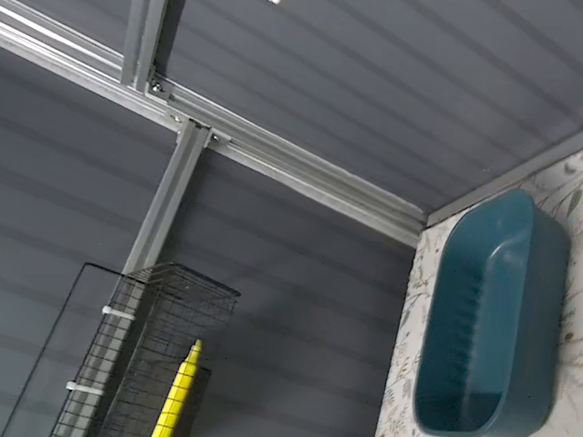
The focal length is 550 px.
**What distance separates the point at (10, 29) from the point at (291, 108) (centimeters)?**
34

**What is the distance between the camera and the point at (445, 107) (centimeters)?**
66

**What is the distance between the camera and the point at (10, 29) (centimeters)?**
80

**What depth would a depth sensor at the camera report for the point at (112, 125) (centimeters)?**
83

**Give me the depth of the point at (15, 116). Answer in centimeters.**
79

